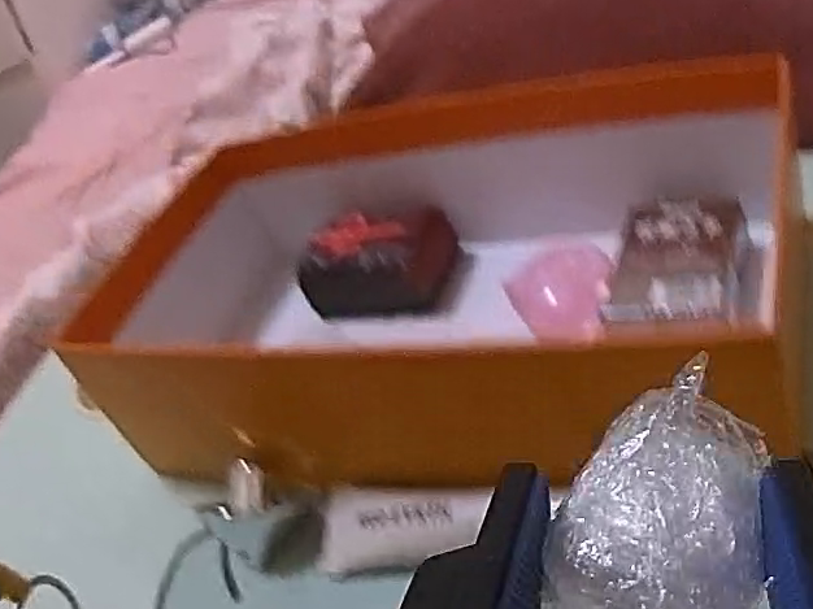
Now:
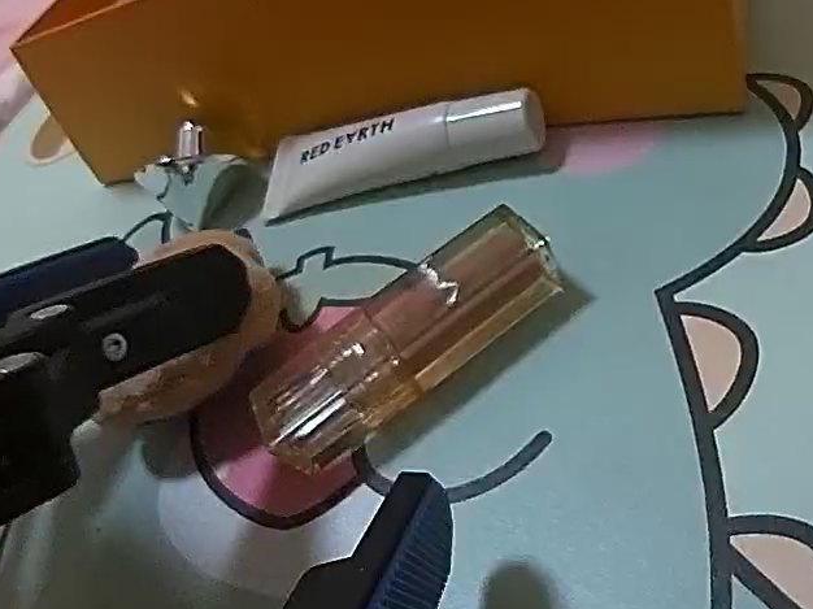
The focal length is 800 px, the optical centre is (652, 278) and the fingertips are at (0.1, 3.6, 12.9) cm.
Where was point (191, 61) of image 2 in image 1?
[242, 409]
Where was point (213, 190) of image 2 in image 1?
[271, 532]
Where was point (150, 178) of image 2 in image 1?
[205, 503]
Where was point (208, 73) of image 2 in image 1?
[260, 422]
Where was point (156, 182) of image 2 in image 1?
[212, 515]
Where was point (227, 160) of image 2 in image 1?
[284, 510]
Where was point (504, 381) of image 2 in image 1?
out of view
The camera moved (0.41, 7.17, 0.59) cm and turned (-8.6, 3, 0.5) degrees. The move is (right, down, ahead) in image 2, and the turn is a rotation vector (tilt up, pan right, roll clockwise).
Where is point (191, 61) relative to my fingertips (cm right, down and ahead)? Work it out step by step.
Match in image 1: (242, 409)
Lens distortion: too large to triangulate
Depth ≈ 20.0 cm
Right of the camera ≈ -13.5 cm
Down from the camera ≈ -6.4 cm
Offset = (right, down, depth) − fingertips = (-13.5, -6.4, 20.0) − (0.1, 3.6, 12.9) = (-13.6, -10.0, 7.1) cm
Would the fingertips close on that exact spot? no
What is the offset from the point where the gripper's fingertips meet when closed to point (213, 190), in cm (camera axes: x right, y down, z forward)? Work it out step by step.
Match in image 1: (271, 532)
Lens distortion: too large to triangulate
Depth ≈ 21.3 cm
Right of the camera ≈ -13.1 cm
Down from the camera ≈ -2.7 cm
Offset = (right, down, depth) − fingertips = (-13.1, -2.7, 21.3) − (0.1, 3.6, 12.9) = (-13.2, -6.3, 8.4) cm
Would the fingertips close on that exact spot? no
